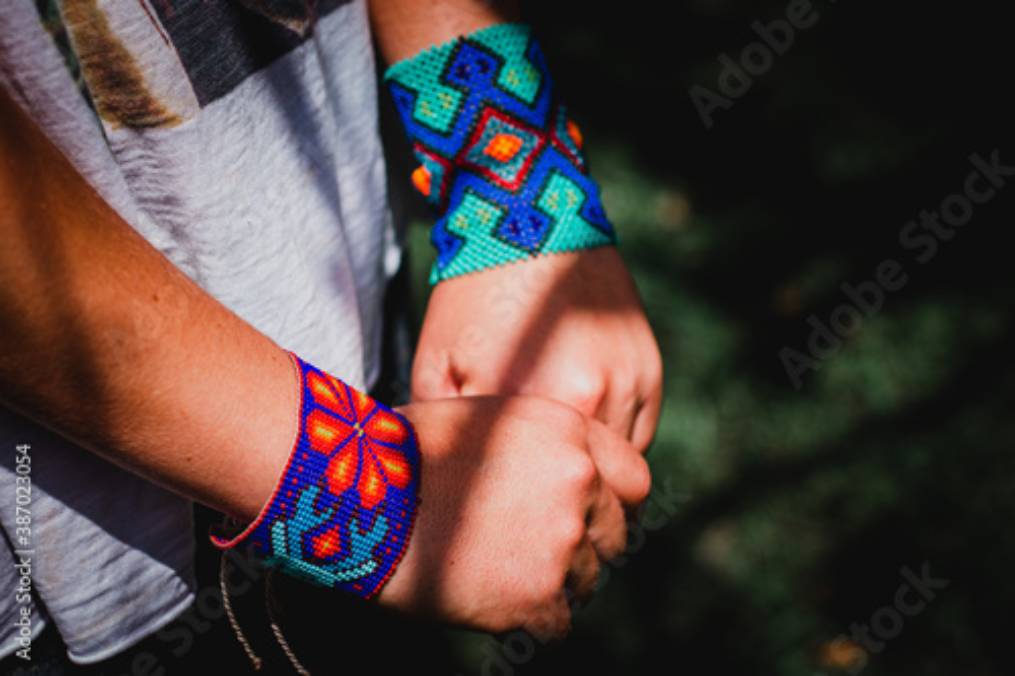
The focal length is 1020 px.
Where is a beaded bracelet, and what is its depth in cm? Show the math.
Pixel: (496, 153)
Edge pixels: (449, 43), (536, 254)
Size in the image = sqrt((536 - 449)^2 + (254 - 43)^2) = 228 px
Physical size: about 8.3 cm
Distance from the camera = focal length * physical size / size in the image = 1020 * 8.3 / 228 = 37.1 cm
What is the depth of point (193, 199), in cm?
29.5
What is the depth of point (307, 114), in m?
0.331
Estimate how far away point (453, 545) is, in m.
0.306
